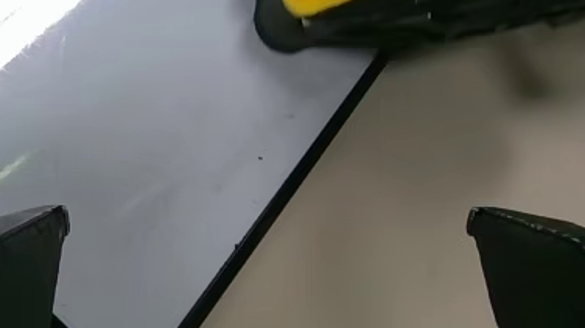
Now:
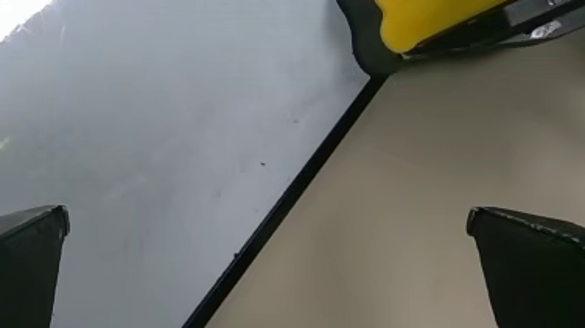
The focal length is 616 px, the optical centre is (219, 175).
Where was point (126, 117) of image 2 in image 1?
[127, 119]
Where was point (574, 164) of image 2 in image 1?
[567, 149]
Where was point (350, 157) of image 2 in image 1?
[346, 150]
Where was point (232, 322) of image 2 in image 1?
[235, 310]
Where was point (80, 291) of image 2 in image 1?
[88, 284]
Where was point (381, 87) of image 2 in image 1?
[375, 82]
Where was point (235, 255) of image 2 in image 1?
[236, 246]
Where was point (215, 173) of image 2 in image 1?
[213, 169]
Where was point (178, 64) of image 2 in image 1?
[174, 67]
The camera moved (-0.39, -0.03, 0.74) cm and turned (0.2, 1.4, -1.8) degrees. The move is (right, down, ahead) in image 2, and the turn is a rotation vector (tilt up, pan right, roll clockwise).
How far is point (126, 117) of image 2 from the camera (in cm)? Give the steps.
Same point in image 1: (127, 119)
Lens distortion: small
Without the rotation = (127, 119) rotated by (-0.2, -1.4, 1.8) degrees = (113, 118)
Disparity in x = 113 - 126 = -13 px
Pixels from centre = 113 - 219 = -106 px
Depth = (focal length * move right - pixels from centre * move ahead) / disparity = (616 * (-0.39) - (-106) * 0.74) / (-13) = (-240.24 - (-78.44)) / (-13) = -161.8 / (-13) = 12.4 cm
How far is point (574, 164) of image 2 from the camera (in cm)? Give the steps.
Same point in image 1: (567, 149)
Lens distortion: small
Without the rotation = (567, 149) rotated by (-0.2, -1.4, 1.8) degrees = (548, 162)
Disparity in x = 548 - 574 = -26 px
Pixels from centre = 548 - 219 = 329 px
Depth = (focal length * move right - pixels from centre * move ahead) / disparity = (616 * (-0.39) - 329 * 0.74) / (-26) = (-240.24 - 243.46) / (-26) = -483.7 / (-26) = 18.6 cm
